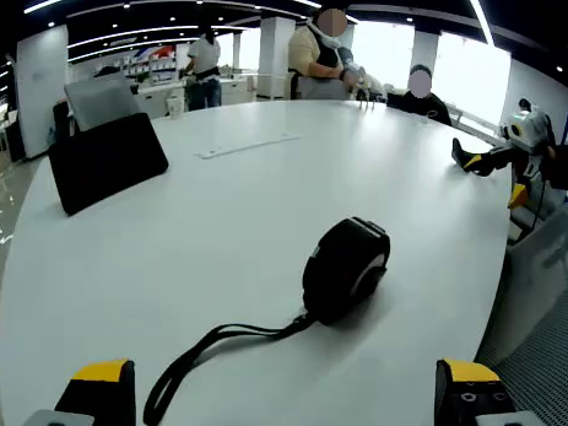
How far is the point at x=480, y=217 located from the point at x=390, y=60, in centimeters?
570.3 cm
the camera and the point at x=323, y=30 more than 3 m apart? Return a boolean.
False
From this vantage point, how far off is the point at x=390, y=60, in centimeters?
463.7 cm
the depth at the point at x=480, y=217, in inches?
17.3 in
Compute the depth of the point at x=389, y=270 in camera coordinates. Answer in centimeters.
29.5 cm
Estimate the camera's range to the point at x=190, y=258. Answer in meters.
0.292 m
